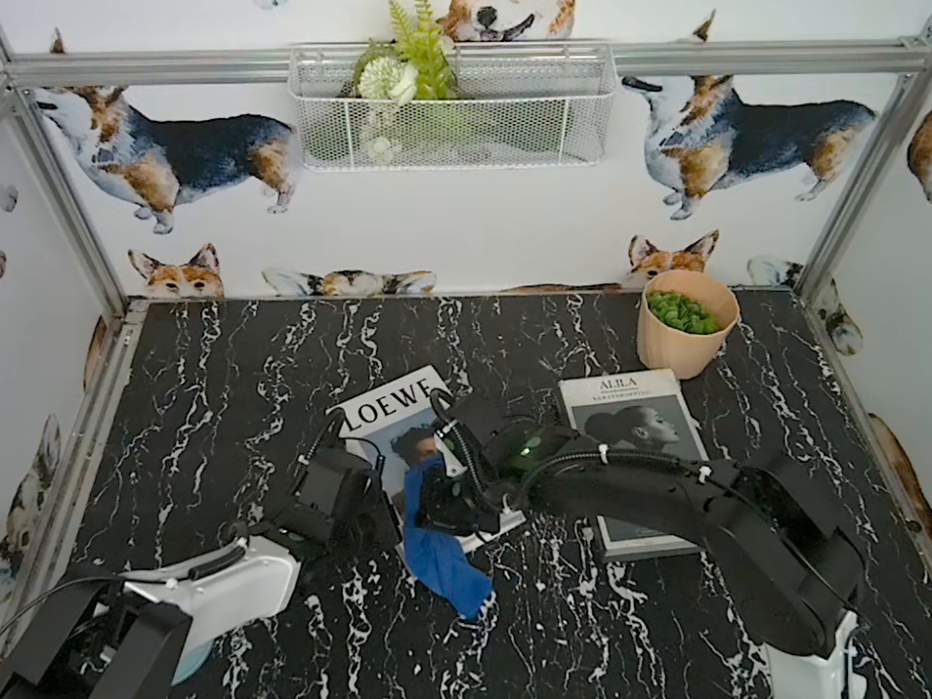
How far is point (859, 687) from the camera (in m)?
0.801
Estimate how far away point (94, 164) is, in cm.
106.7
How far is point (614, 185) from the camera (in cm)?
112.1
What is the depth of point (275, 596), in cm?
63.1
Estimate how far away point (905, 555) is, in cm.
94.2
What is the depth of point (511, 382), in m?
1.127
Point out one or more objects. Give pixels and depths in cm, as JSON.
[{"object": "white wire basket", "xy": [515, 102], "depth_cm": 85.5}, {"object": "green fern with white flowers", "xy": [415, 65], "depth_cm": 83.2}, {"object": "peach plant pot", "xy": [686, 318], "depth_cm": 105.7}, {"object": "aluminium frame post", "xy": [922, 52], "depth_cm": 93.6}, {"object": "green succulent plant", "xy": [682, 311], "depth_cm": 106.2}]
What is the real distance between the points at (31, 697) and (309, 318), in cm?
81.6
